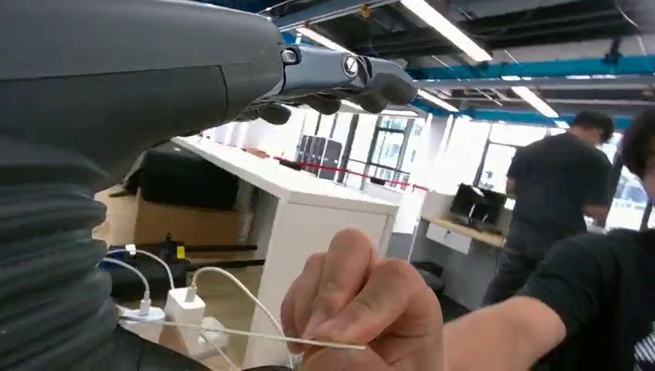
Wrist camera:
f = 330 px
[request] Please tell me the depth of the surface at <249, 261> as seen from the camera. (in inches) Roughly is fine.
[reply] 27 in
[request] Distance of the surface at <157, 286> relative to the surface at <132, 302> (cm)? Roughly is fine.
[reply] 4 cm
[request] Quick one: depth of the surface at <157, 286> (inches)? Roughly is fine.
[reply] 19 in
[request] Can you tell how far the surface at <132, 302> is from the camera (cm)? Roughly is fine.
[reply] 46 cm
